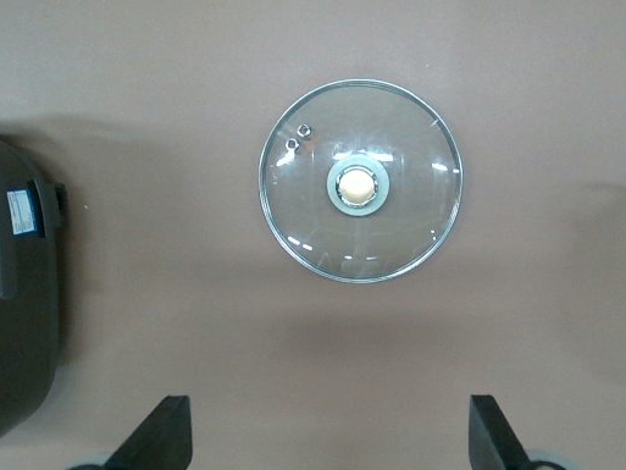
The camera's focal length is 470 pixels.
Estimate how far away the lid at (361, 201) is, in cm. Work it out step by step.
Real size ~ 24.0 cm
Edges: (361, 79), (361, 282)
Size in the image = 282 - 79 = 203 px
Depth = focal length * real size / size in the image = 470 * 24.0 / 203 = 55.6 cm
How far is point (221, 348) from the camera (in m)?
0.595
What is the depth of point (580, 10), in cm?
53.0
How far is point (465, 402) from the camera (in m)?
0.596
